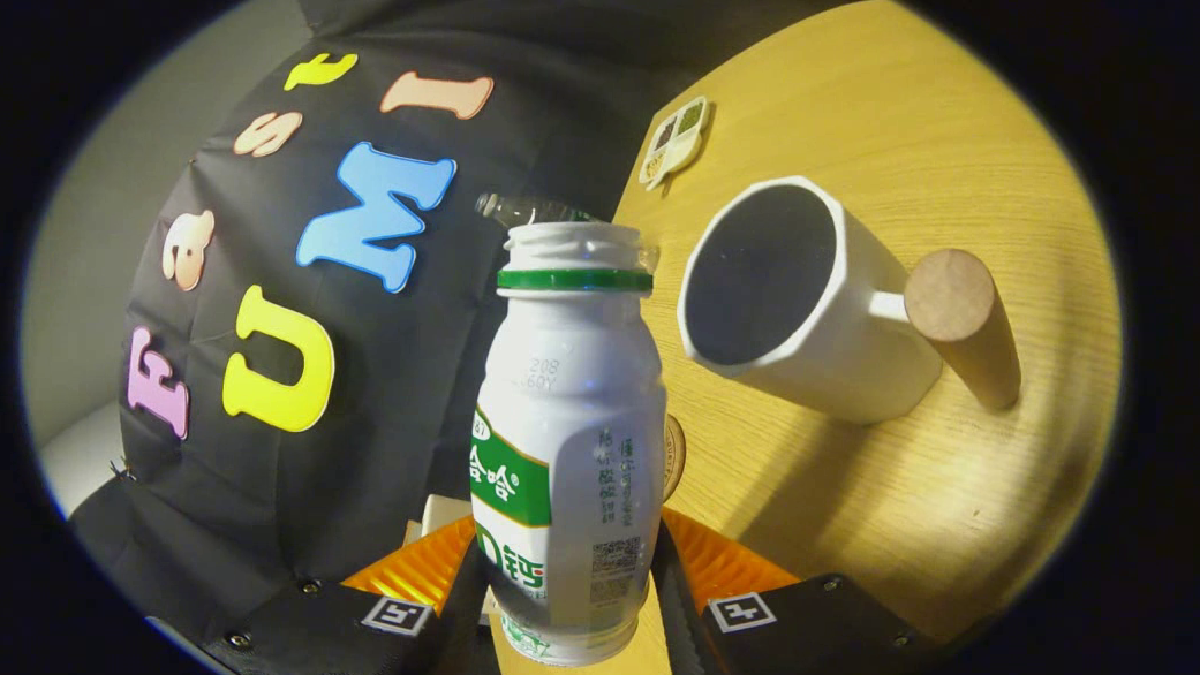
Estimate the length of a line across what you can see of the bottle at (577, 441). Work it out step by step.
Actual size ≈ 4.8 cm
Edges: (473, 439), (662, 444)
Size in pixels = sqrt((662 - 473)^2 + (444 - 439)^2) = 189 px
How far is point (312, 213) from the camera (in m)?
0.61
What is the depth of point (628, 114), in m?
0.77
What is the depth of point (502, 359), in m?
0.09
